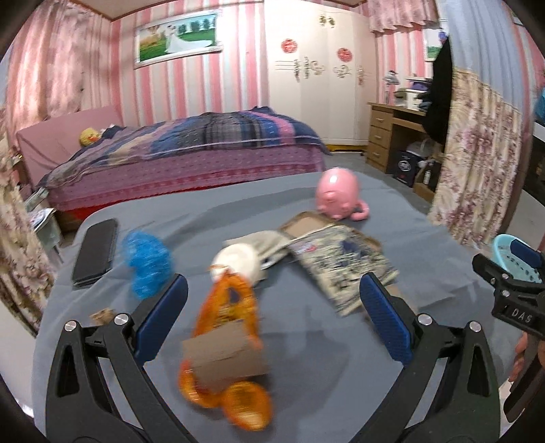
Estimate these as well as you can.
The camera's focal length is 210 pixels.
Locate the black phone with one point.

(x=95, y=252)

The bed located at (x=190, y=153) is how far from the camera, in m?

Estimated at 1.07 meters.

Is pixel (x=171, y=100) in front of pixel (x=383, y=110), as seen from the camera? Answer yes or no.

no

Order pixel (x=372, y=69) and pixel (x=151, y=311) by distance to the camera: which is closest?

I'd say pixel (x=151, y=311).

What depth would a depth sensor at the camera report for the blue crumpled wrapper, in m?

0.21 meters, roughly.

